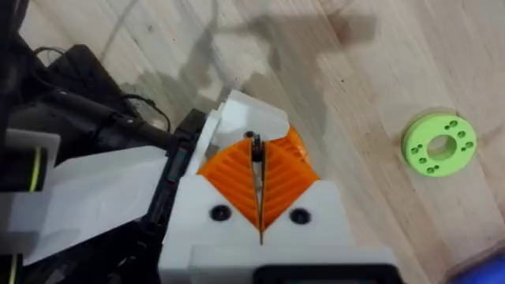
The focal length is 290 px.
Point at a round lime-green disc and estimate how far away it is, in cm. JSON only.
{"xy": [440, 164], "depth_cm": 39.0}
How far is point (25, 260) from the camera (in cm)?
14.9
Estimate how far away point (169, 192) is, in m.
0.23
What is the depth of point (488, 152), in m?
0.40
